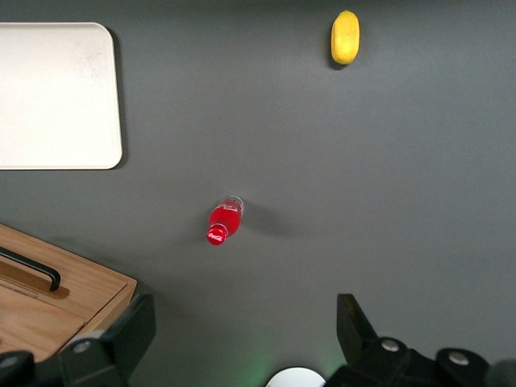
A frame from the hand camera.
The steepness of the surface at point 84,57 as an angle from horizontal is 0°.
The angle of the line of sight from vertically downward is 11°.
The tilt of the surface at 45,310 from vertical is 11°.
